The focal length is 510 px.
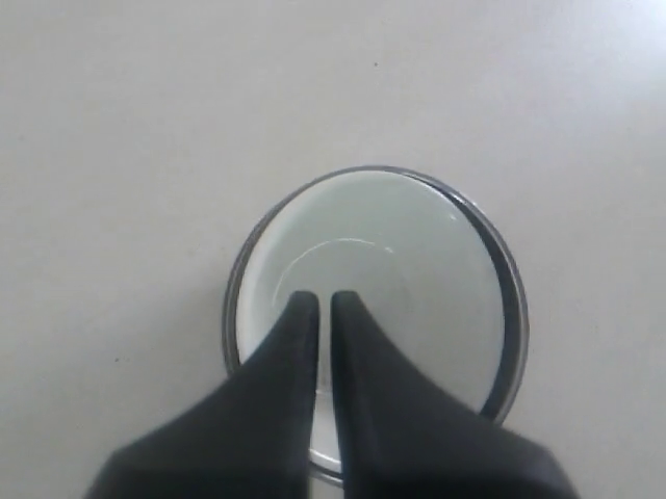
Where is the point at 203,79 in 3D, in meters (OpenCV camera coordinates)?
(-0.077, -0.089, 0.312)

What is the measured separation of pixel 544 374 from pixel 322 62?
24.6 cm

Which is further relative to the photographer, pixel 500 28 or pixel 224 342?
pixel 500 28

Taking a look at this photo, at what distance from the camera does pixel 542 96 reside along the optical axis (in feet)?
1.23

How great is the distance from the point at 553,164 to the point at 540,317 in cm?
10.9

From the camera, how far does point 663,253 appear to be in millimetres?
371

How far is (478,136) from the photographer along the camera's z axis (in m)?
0.35

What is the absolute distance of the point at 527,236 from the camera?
346 millimetres

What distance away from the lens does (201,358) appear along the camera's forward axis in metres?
0.28

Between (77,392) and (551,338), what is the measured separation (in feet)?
0.92

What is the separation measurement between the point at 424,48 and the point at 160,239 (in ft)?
0.72

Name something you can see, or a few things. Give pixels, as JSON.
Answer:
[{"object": "white bowl", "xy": [407, 261]}]

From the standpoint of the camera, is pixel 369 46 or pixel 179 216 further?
pixel 369 46

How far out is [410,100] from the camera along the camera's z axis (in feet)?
1.14

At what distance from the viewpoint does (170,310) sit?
0.917 feet

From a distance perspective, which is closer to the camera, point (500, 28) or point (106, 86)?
point (106, 86)

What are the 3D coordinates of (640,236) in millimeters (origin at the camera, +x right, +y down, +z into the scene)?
(221, 7, 369)

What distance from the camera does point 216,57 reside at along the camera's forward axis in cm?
31.8
